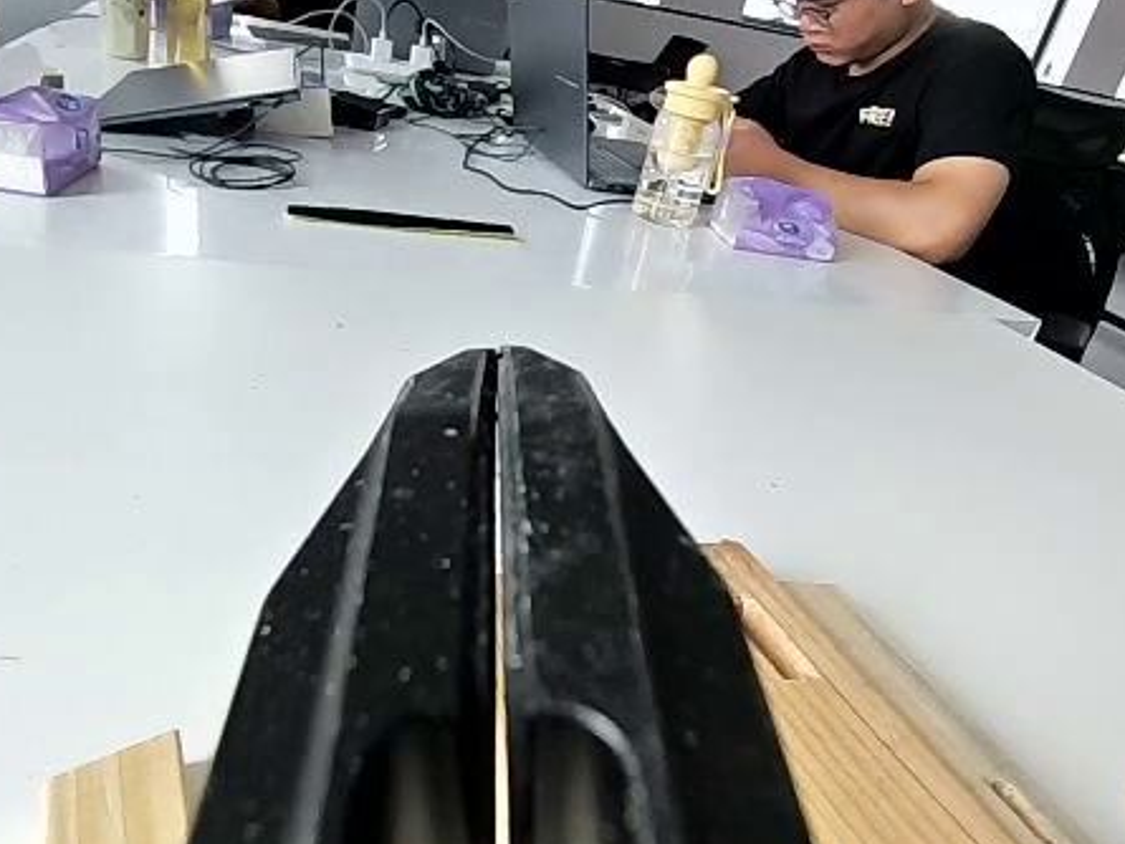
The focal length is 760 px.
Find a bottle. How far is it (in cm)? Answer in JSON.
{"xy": [683, 168], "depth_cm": 85.6}
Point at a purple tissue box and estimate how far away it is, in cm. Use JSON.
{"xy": [31, 142], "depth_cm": 60.4}
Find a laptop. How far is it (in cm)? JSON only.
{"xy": [547, 18], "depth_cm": 97.6}
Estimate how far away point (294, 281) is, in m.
0.555
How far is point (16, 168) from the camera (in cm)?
60.7
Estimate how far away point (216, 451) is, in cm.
36.2
